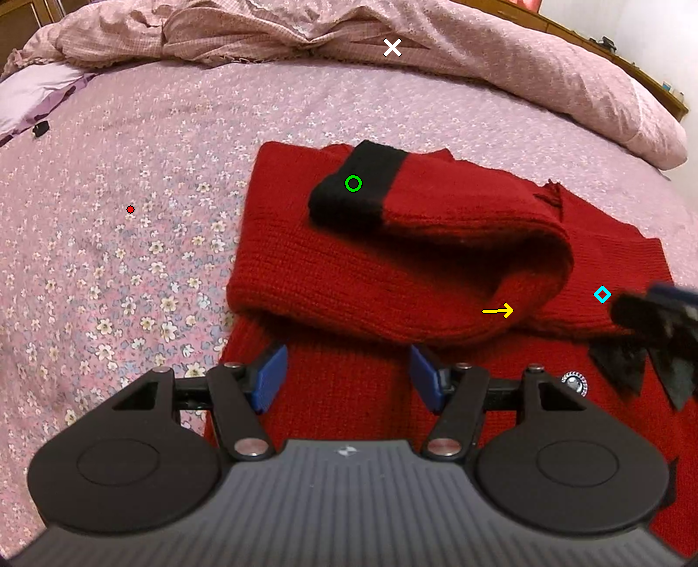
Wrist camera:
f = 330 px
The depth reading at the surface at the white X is 488 millimetres.
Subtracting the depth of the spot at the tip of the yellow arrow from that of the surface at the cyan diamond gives 43 millimetres.
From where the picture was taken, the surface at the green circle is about 190 millimetres away.
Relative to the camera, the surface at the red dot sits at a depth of 221 millimetres.
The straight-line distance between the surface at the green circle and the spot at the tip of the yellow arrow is 116 millimetres.
